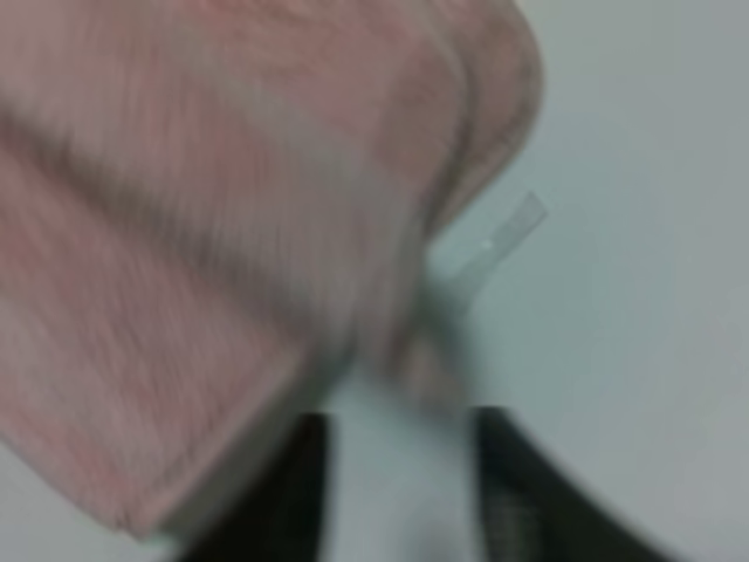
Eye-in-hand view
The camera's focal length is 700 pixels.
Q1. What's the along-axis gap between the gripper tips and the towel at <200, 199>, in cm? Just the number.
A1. 7.0

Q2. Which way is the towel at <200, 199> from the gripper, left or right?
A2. left

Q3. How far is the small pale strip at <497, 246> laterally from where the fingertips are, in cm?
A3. 3.3 right

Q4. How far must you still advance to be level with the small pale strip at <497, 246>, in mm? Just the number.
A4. 99

